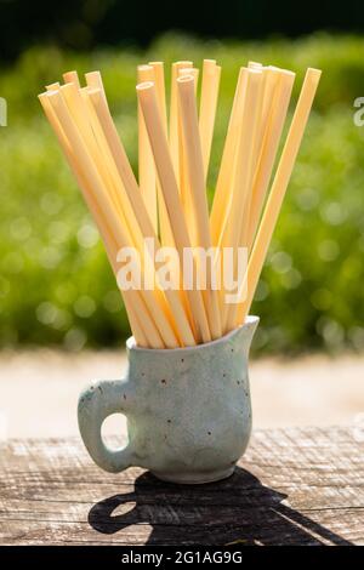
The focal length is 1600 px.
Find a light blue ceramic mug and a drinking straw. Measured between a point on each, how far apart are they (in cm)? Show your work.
Light blue ceramic mug: pixel (176, 410), depth ≈ 83.6 cm
Drinking straw: pixel (197, 189), depth ≈ 79.9 cm
Gap across the image ≈ 11.4 cm
Depth gap = 83.6 - 79.9 = 3.7 cm
Distance = √(gap across the image² + depth gap²) = √(11.4² + 3.7²) = 12.0 cm
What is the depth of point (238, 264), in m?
0.845
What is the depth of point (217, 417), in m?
0.839
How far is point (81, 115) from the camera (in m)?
0.818
